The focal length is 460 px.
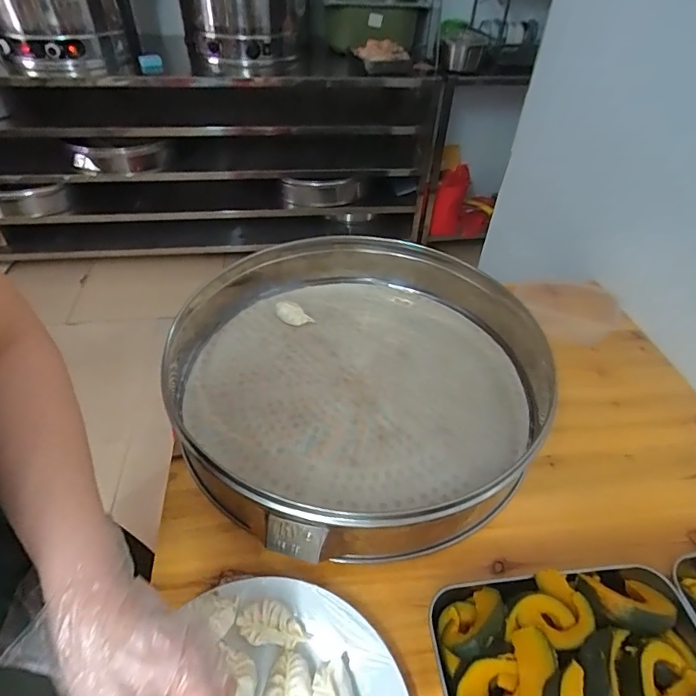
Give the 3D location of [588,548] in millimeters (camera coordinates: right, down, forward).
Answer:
(276, 230, 522)

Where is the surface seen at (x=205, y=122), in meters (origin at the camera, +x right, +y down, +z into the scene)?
(-0.619, -0.981, 1.980)

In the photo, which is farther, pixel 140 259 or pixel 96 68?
pixel 140 259

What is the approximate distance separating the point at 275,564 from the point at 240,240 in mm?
2030

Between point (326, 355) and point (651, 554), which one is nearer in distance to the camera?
point (651, 554)

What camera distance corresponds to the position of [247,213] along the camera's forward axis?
214.9 centimetres

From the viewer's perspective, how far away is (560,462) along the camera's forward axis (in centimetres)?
59.6

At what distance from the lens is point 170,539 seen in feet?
1.688

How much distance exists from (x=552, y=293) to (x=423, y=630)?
0.634 m

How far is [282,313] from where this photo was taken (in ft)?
2.515

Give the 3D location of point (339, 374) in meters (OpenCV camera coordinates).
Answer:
(-0.013, 0.040, 0.696)

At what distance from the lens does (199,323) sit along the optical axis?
74.3 cm

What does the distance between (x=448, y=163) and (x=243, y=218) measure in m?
1.011

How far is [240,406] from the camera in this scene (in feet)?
2.110

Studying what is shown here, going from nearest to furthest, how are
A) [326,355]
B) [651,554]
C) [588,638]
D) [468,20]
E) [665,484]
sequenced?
[588,638] < [651,554] < [665,484] < [326,355] < [468,20]

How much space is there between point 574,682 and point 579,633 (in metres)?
0.051

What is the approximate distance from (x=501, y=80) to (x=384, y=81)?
407 millimetres

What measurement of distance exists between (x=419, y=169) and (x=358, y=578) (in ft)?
5.637

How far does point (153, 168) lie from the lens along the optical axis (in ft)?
6.183

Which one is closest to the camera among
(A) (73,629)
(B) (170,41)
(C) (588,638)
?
(A) (73,629)

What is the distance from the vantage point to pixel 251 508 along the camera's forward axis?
1.739 ft

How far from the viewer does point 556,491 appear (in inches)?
22.51

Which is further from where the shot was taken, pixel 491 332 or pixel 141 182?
pixel 141 182
